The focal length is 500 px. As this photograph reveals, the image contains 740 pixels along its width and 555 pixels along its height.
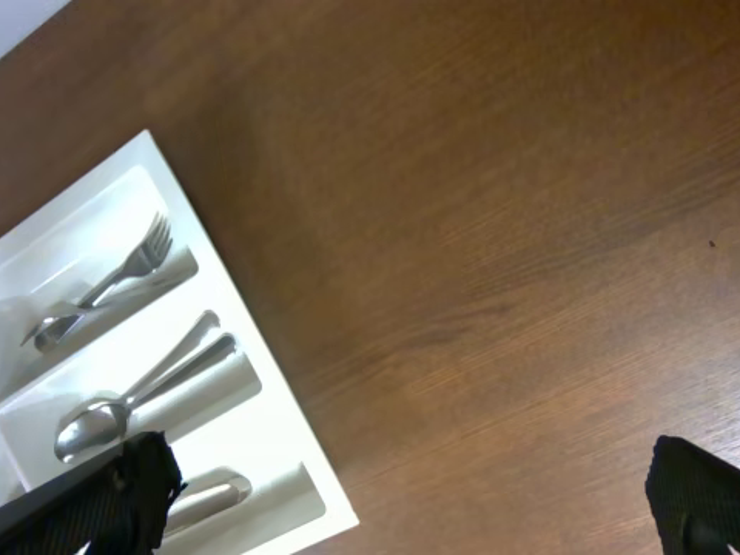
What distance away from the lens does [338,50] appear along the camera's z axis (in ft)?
1.314

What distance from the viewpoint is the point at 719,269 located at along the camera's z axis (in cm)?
33.4

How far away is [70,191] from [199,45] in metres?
0.160

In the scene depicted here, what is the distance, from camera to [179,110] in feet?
1.446

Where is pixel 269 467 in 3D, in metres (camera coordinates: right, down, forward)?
(-0.085, 0.162, 0.431)

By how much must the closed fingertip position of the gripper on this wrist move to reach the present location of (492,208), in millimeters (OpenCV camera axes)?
(87, -87, 280)

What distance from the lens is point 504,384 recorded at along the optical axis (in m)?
0.379

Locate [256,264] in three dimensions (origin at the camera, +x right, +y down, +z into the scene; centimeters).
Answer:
(-9.4, -1.1, 42.9)

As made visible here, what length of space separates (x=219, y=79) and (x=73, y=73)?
14.7cm

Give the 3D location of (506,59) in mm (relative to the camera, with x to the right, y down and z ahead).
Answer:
(103, -163, 366)

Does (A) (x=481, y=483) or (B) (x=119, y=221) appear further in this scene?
(B) (x=119, y=221)

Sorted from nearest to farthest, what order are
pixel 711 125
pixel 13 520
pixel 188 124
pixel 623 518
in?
pixel 13 520, pixel 711 125, pixel 623 518, pixel 188 124

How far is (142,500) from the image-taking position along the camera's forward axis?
0.288 ft

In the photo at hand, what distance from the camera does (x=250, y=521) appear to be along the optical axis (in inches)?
16.42

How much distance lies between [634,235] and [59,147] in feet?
1.639

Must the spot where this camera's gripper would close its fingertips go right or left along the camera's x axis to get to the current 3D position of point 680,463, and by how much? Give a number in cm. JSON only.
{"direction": "right", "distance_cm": 4.5}

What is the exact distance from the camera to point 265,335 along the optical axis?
43.0 cm

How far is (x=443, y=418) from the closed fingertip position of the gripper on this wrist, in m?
0.312

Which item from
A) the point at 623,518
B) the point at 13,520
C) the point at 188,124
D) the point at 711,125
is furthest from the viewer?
the point at 188,124

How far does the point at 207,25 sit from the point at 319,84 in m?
0.115

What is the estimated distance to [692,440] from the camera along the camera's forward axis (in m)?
0.344

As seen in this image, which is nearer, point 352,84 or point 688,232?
point 688,232

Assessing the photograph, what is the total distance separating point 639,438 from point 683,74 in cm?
26.4

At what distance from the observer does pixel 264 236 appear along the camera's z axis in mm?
426

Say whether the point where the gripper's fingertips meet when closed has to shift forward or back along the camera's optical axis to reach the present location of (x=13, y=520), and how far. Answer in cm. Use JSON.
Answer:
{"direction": "back", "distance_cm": 3.0}

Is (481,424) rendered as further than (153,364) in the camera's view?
No

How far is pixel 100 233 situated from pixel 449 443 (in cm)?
34.6
